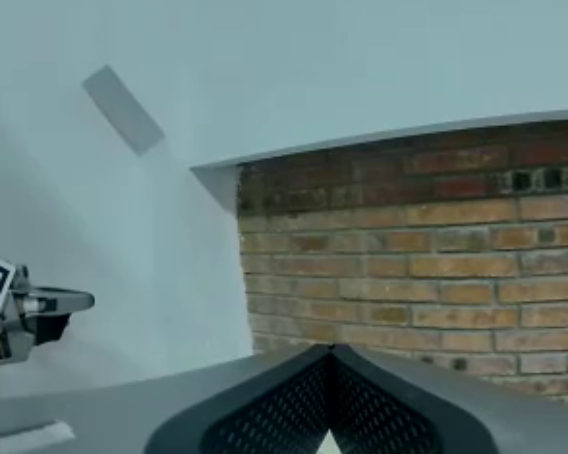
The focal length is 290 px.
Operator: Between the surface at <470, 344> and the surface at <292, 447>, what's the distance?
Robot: 63.4 cm
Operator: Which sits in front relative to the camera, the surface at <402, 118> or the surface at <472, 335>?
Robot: the surface at <402, 118>
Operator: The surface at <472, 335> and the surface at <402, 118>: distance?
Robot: 48.5 cm
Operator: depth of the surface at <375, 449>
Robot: 7.5 cm
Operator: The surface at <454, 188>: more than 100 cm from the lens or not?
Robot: no
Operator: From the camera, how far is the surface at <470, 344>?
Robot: 53.8 cm
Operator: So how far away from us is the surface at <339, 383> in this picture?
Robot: 9.6 cm
